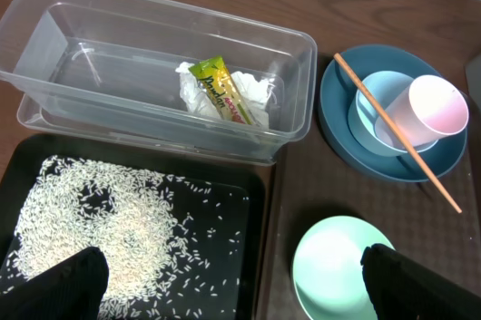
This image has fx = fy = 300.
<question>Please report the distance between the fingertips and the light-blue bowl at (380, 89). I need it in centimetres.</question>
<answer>~37.5 cm</answer>
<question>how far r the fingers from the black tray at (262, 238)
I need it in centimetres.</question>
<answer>~25.2 cm</answer>
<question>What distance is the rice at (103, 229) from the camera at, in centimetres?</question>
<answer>~32.5 cm</answer>
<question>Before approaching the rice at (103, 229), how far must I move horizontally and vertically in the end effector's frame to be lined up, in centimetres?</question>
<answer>Left by 14.2 cm; down by 14.3 cm</answer>
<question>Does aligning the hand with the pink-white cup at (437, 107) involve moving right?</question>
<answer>Yes</answer>
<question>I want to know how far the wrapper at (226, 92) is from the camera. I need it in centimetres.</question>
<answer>~35.1 cm</answer>
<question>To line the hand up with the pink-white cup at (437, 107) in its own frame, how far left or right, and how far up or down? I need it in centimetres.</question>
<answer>Right by 24.8 cm; down by 2.9 cm</answer>
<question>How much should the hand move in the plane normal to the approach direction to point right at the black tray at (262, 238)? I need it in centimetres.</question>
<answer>Right by 3.5 cm; down by 16.0 cm</answer>
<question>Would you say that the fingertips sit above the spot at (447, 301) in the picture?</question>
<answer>Yes</answer>
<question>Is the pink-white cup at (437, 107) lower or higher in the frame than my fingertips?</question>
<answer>Higher</answer>
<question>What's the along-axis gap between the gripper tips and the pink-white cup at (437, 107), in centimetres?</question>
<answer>~27.3 cm</answer>
